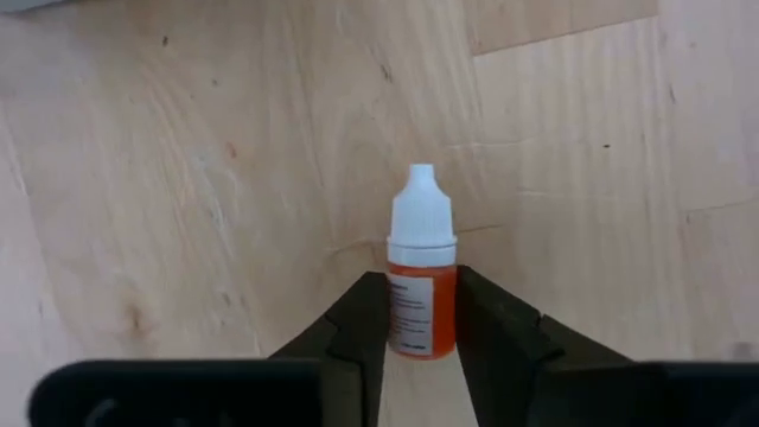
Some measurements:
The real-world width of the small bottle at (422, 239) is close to 16 millimetres.
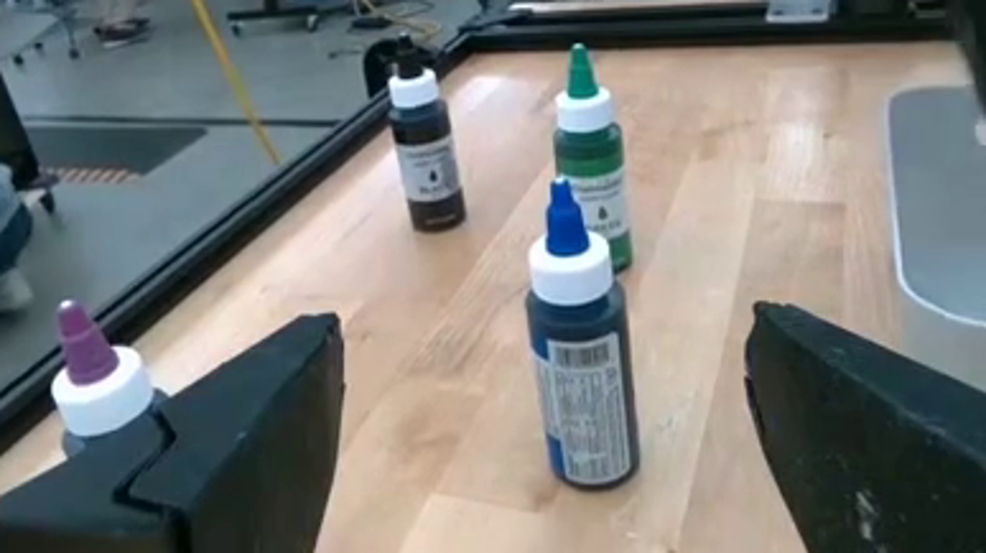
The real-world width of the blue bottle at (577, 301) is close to 34 millimetres.
